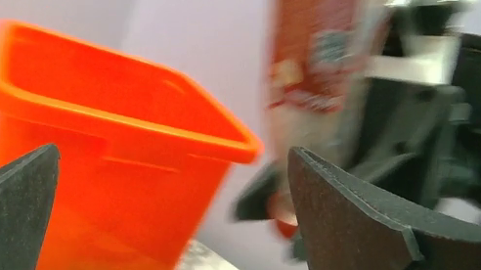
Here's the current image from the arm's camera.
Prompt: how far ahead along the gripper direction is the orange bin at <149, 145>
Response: 12.4 centimetres

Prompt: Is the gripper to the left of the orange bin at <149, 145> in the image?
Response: nope

